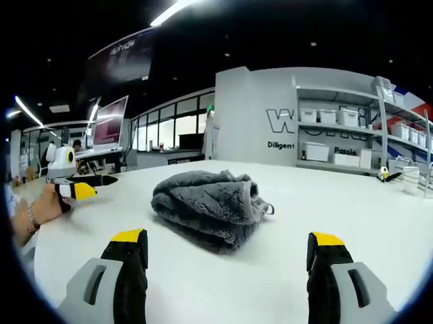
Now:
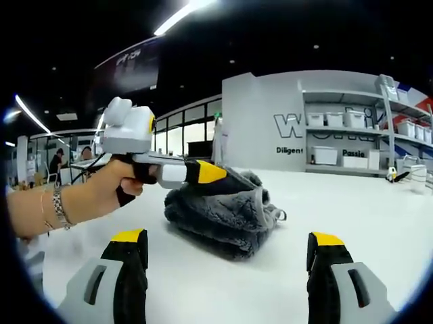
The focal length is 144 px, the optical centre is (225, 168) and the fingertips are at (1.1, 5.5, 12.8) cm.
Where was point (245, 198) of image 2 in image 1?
[233, 189]
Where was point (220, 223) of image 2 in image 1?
[207, 214]
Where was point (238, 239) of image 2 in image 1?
[223, 232]
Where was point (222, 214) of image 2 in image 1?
[209, 205]
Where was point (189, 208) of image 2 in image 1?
[177, 199]
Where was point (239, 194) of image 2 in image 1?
[227, 185]
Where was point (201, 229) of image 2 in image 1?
[187, 220]
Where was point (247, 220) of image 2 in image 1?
[234, 212]
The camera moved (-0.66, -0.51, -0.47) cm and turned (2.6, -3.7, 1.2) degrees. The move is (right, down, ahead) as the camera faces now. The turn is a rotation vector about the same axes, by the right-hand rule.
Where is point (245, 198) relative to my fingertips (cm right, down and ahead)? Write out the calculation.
Same point in image 1: (233, 189)
Lens distortion: small
With the camera's turn undone = (233, 189) rotated by (-2.6, 3.7, -1.2) degrees = (243, 196)
Parallax in x = 243 − 245 = -2 px, too small to triangulate
Depth ≈ 17.2 cm
Right of the camera = (x − centre x) × depth ÷ focal length = (245 − 225) × 17.2 ÷ 144 = 2.4 cm
Down from the camera = (y − centre y) × depth ÷ focal length = (198 − 168) × 17.2 ÷ 144 = 3.6 cm
From the fingertips = (right, down, depth) − fingertips = (2.4, 3.6, 17.2) − (1.1, 5.5, 12.8) = (1.3, -1.9, 4.4) cm
Would closing now pinch that exact spot? no
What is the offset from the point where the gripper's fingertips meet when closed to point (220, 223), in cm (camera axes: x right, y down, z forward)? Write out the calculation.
Same point in image 1: (207, 214)
Lens distortion: small
With the camera's turn undone = (207, 214) rotated by (-2.6, 3.7, -1.2) degrees = (217, 221)
Parallax in x = 217 − 220 = -3 px, too small to triangulate
Depth ≈ 18.3 cm
Right of the camera ≈ -0.6 cm
Down from the camera ≈ 7.4 cm
From the fingertips = (right, down, depth) − fingertips = (-0.6, 7.4, 18.3) − (1.1, 5.5, 12.8) = (-1.7, 1.9, 5.5) cm
Would closing now pinch that exact spot? no
